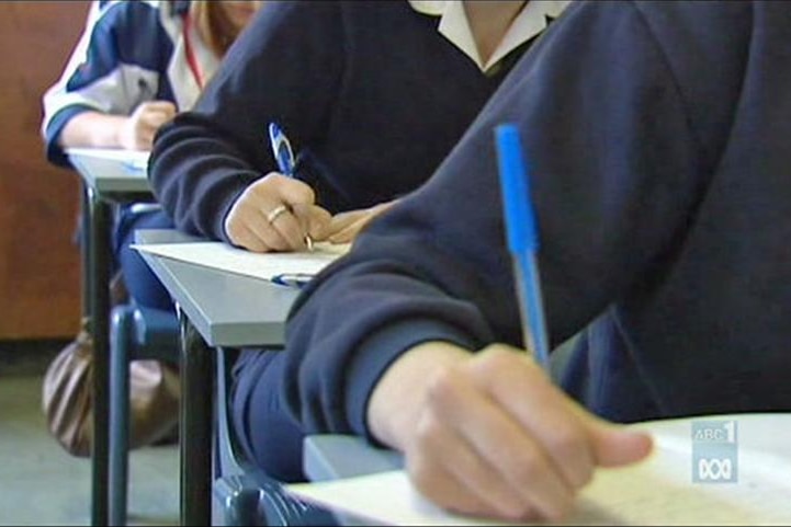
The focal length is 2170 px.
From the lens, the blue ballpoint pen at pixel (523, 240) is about 117 cm away.
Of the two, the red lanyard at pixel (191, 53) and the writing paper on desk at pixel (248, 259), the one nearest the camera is the writing paper on desk.
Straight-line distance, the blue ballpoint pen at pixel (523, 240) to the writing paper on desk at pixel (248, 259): 68 cm.
